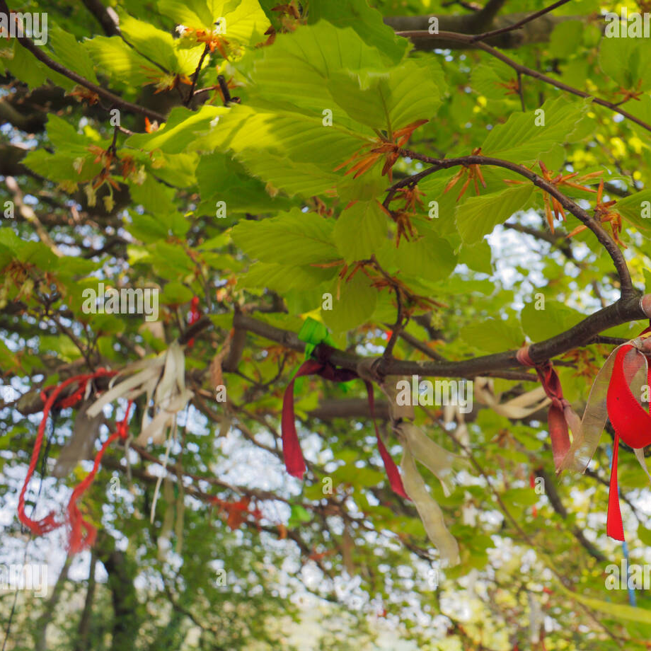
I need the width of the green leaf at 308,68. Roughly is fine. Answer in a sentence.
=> Measured across, the green leaf at 308,68 comes to 5 cm.
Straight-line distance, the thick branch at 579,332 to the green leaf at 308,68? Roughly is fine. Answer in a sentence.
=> Taking depth into account, the thick branch at 579,332 and the green leaf at 308,68 are 23 cm apart.
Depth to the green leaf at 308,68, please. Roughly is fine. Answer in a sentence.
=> Seen from the camera, the green leaf at 308,68 lies at a depth of 49 cm.
